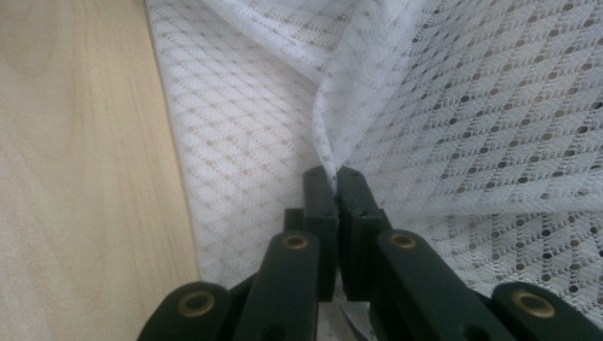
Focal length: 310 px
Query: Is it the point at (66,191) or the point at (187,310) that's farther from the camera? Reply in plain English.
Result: Of the point at (66,191) and the point at (187,310), the one farther from the camera is the point at (66,191).
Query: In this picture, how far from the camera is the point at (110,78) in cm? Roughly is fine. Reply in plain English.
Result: In this image, the depth of the point at (110,78) is roughly 11 cm.
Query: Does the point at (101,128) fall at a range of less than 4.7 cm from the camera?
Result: No
